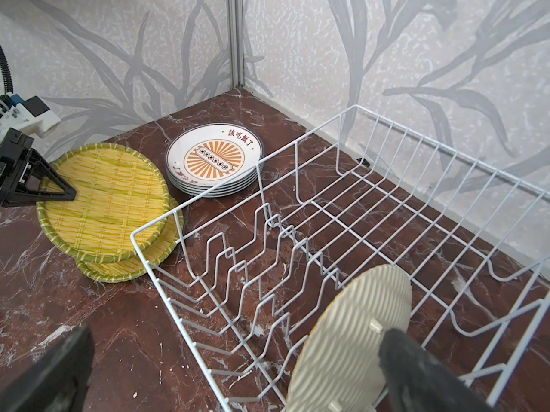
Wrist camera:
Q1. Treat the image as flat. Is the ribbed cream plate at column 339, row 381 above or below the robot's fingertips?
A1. In the image, the ribbed cream plate at column 339, row 381 is below the robot's fingertips.

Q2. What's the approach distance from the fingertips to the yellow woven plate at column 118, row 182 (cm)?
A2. I'd say 34.4 centimeters.

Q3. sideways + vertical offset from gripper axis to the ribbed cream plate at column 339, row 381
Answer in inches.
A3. The in-plane displacement from the gripper axis to the ribbed cream plate at column 339, row 381 amounts to 3.3 inches to the right and 6.2 inches down.

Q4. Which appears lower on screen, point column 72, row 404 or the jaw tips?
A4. Point column 72, row 404 is lower in the image.

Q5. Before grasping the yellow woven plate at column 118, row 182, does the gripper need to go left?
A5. Yes.

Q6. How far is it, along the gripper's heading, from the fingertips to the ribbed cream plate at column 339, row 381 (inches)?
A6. Something like 3.1 inches.

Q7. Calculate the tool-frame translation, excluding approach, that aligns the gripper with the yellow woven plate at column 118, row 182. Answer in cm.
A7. It's 18.7 centimeters to the left and 12.9 centimeters down.

